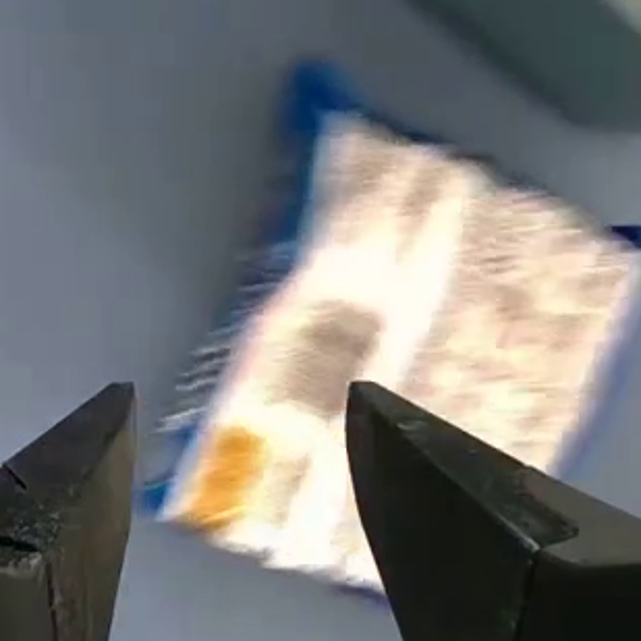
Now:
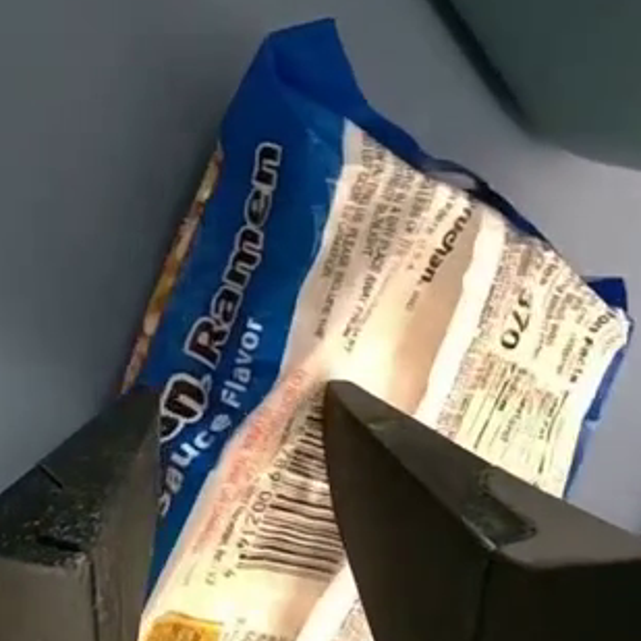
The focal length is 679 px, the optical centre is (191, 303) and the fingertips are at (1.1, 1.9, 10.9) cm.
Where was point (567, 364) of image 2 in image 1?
[582, 296]
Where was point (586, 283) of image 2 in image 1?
[610, 230]
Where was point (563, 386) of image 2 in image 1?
[580, 314]
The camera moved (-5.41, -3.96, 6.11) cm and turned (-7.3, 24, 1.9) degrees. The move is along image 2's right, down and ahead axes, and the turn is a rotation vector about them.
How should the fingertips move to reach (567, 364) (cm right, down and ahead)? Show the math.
Same point in image 1: (582, 296)
Lens distortion: small
Corrected for the turn = (582, 296) rotated by (7.3, -24, -1.9) degrees = (262, 207)
Disparity in x = 262 - 567 = -305 px
Pixels from centre = 262 - 191 = 71 px
Depth = (focal length × move right - pixels from centre × move ahead) / disparity = (679 × (-5.41) - 71 × 6.11) / (-305) = (-3673.39 - 433.81) / (-305) = -4107.2 / (-305) = 13.5 cm
Right of the camera = (x - centre x) × depth / focal length = (567 - 191) × 13.5 / 679 = 7.5 cm
Down from the camera = (y - centre y) × depth / focal length = (364 - 303) × 13.5 / 679 = 1.2 cm
From the fingertips = (right, down, depth) - fingertips = (7.5, 1.2, 13.5) - (1.1, 1.9, 10.9) = (6.4, -0.7, 2.6) cm
Between the fingers? no
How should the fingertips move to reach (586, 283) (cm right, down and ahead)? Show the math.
Same point in image 1: (610, 230)
Lens distortion: small
Corrected for the turn = (610, 230) rotated by (7.3, -24, -1.9) degrees = (283, 149)
Disparity in x = 283 - 586 = -303 px
Pixels from centre = 283 - 191 = 92 px
Depth = (focal length × move right - pixels from centre × move ahead) / disparity = (679 × (-5.41) - 92 × 6.11) / (-303) = (-3673.39 - 562.12) / (-303) = -4235.51 / (-303) = 14.0 cm
Right of the camera = (x - centre x) × depth / focal length = (586 - 191) × 14.0 / 679 = 8.1 cm
Down from the camera = (y - centre y) × depth / focal length = (283 - 303) × 14.0 / 679 = -0.4 cm
From the fingertips = (right, down, depth) - fingertips = (8.1, -0.4, 14.0) - (1.1, 1.9, 10.9) = (7.0, -2.3, 3.1) cm
Between the fingers? no
